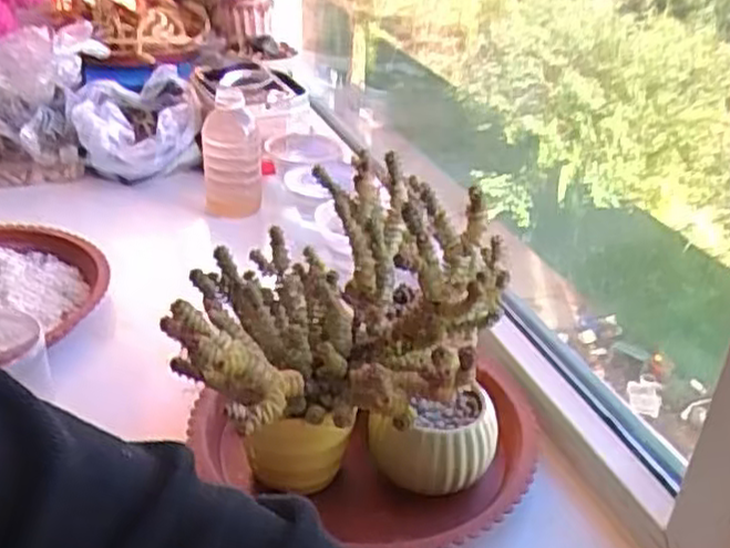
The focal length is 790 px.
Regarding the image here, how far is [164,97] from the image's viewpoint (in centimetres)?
103.7

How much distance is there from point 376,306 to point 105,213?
0.547 metres

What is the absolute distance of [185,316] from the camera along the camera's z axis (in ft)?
1.309

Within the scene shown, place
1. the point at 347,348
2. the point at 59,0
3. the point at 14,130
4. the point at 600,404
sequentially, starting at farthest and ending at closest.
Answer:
the point at 59,0, the point at 14,130, the point at 600,404, the point at 347,348

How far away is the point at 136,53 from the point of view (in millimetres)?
1102

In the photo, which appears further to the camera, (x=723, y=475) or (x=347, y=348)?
(x=347, y=348)

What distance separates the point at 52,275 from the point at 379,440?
42.4cm

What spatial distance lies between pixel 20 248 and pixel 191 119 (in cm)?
27.4

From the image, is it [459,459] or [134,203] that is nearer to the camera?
[459,459]

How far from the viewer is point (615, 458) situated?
22.07 inches

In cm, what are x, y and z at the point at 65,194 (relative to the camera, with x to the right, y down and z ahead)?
(-36.7, -9.8, 97.6)

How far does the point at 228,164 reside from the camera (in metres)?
0.874

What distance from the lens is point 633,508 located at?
0.527 metres

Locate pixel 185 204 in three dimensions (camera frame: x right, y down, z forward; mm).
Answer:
(-216, -84, 956)

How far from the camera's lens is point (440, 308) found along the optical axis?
1.594 feet

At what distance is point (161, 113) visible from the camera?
0.991 m

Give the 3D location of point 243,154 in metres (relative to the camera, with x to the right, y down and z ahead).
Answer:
(-0.133, -0.131, 0.870)

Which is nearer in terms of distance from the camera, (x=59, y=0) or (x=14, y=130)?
(x=14, y=130)

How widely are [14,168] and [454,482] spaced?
700 millimetres

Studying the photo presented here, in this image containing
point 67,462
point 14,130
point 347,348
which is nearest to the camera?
point 67,462

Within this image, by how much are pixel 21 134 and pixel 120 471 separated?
80.3cm

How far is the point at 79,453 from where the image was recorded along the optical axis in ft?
0.782
